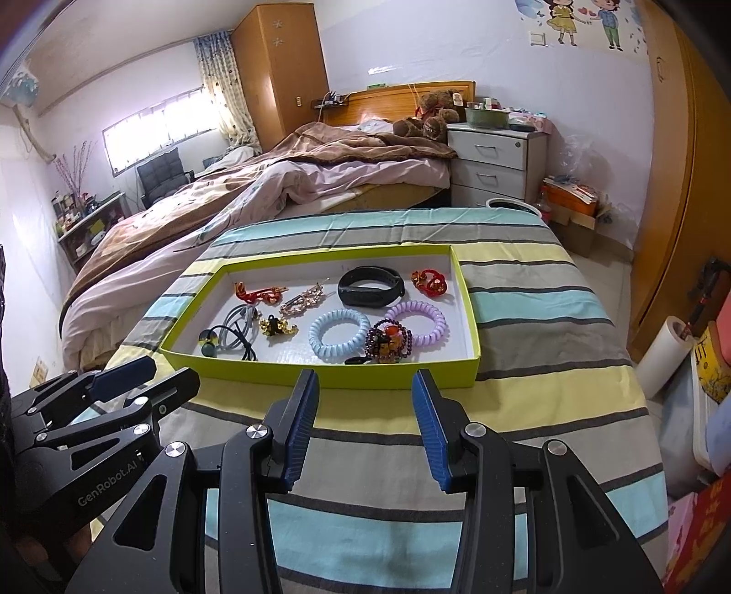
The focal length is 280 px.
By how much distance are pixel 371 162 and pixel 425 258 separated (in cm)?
93.8

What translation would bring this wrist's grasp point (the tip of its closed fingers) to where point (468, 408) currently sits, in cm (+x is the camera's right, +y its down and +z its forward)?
(7.1, 3.3, 4.7)

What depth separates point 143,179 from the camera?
1809 mm

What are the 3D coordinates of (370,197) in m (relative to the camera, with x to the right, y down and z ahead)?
(0.029, -0.417, 1.019)

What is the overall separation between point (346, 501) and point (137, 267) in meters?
0.790

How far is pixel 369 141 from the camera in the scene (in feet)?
4.073

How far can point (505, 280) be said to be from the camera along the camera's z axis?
10.69 inches

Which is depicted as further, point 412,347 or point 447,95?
point 447,95

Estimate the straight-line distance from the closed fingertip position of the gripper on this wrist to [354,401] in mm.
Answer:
75

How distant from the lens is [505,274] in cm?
27.8

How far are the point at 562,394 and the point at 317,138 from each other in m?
2.070

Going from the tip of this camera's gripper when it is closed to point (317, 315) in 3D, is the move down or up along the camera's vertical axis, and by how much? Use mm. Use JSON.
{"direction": "up", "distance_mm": 28}

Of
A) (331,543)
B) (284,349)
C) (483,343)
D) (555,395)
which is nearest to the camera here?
(331,543)

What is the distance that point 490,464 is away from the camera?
0.200 ft

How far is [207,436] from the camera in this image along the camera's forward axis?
0.599 feet

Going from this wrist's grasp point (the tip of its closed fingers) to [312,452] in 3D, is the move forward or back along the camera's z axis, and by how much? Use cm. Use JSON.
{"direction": "forward", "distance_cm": 4.0}

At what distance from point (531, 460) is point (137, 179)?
3064mm

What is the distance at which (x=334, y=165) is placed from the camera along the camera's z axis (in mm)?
1006

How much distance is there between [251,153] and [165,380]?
9.298 ft

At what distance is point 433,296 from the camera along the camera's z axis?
26.6 cm

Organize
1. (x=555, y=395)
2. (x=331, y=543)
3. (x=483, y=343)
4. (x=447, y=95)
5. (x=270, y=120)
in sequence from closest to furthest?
(x=331, y=543), (x=555, y=395), (x=483, y=343), (x=447, y=95), (x=270, y=120)

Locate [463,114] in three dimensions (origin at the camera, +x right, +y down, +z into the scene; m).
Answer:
(0.526, -1.018, 1.161)

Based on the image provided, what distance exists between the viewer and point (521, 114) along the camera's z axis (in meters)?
0.982

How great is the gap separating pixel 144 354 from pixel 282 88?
248.6cm

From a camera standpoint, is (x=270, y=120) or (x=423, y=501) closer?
(x=423, y=501)

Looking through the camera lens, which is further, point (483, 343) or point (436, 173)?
point (436, 173)

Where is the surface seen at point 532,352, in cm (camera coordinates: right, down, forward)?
(13.8, 3.7, 19.7)
